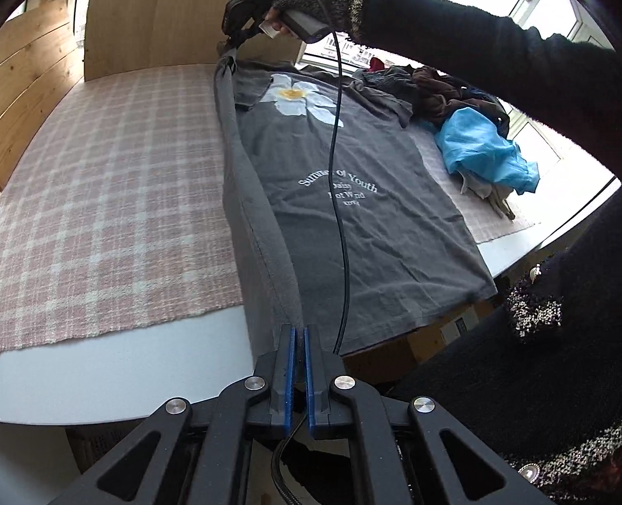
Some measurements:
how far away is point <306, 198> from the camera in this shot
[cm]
29.6 cm
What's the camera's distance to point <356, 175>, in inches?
13.9 in
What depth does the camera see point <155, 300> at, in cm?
18.8 cm
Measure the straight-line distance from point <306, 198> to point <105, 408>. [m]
0.301 m
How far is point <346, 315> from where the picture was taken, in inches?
9.6 in
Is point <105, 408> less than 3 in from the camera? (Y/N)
N
